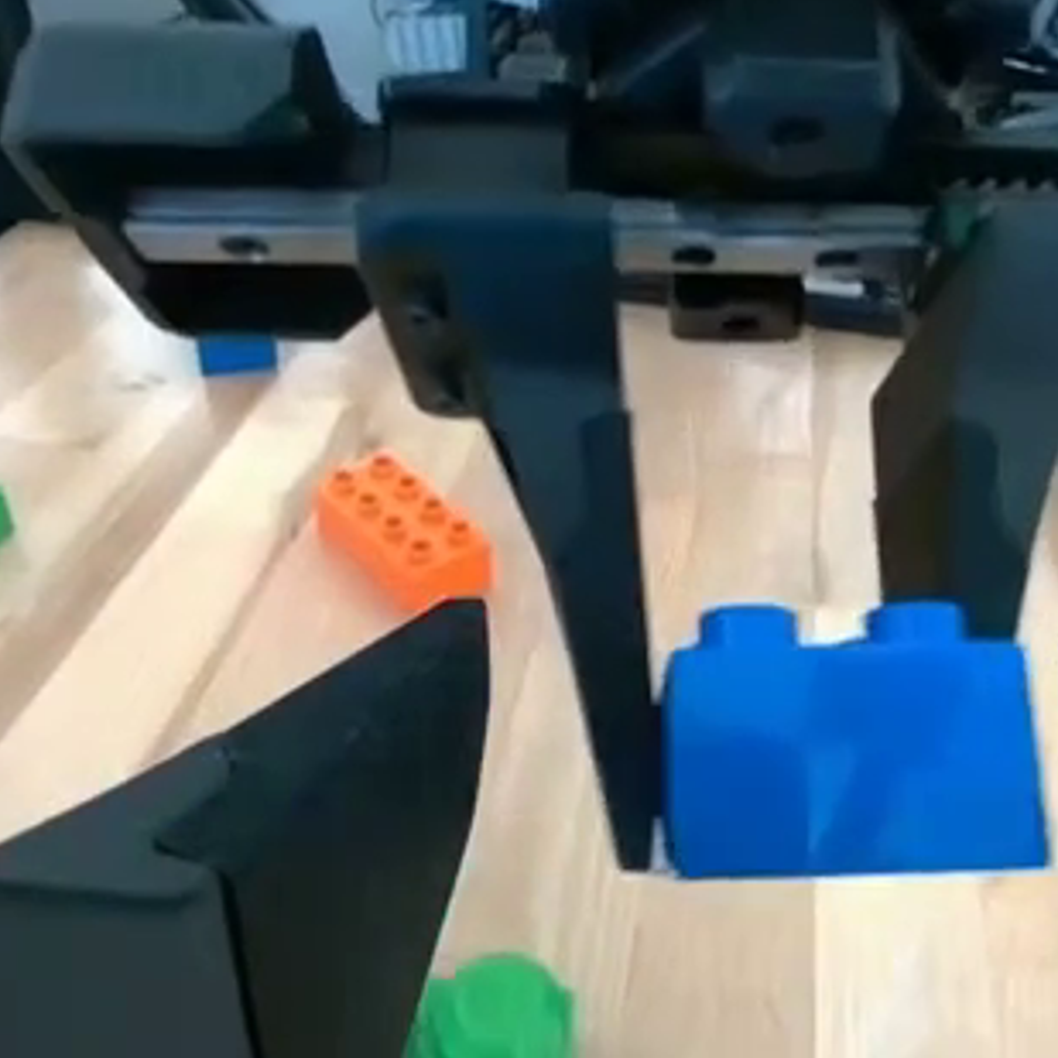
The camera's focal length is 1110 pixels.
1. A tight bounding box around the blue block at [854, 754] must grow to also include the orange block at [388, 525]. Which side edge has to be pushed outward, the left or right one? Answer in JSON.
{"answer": "left"}
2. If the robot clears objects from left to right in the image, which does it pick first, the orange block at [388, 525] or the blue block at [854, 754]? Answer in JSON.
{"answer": "the orange block"}
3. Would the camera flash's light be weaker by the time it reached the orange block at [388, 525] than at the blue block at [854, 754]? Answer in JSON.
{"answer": "yes"}
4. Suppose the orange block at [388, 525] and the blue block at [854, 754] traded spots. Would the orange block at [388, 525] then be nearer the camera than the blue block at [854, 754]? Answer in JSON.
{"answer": "yes"}
